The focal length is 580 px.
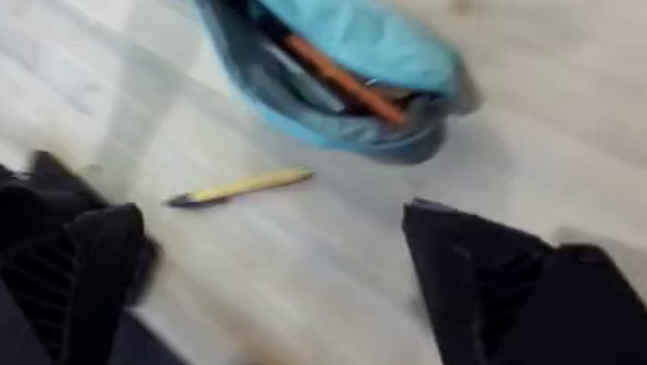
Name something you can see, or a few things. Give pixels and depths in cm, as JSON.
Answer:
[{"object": "tan pen", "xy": [237, 187], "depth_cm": 48.0}]

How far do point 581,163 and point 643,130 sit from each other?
37 mm

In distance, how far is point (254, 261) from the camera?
0.476 m

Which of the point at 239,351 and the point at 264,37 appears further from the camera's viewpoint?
the point at 239,351

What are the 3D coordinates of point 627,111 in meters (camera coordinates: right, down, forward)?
(0.181, -0.043, 0.364)

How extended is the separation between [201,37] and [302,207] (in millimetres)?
187

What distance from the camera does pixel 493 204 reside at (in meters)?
0.395

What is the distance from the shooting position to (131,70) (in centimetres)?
55.1

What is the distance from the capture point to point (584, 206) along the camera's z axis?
37.1cm

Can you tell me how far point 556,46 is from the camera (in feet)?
1.259

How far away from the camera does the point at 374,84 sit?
40.0cm

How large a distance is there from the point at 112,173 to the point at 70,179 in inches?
2.16

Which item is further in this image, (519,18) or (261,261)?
(261,261)

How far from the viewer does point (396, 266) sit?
1.384 feet

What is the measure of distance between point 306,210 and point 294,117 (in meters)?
0.097

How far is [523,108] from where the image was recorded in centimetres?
39.1

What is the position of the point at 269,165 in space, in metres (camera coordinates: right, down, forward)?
(-0.045, -0.014, 0.474)

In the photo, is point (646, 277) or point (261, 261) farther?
point (261, 261)
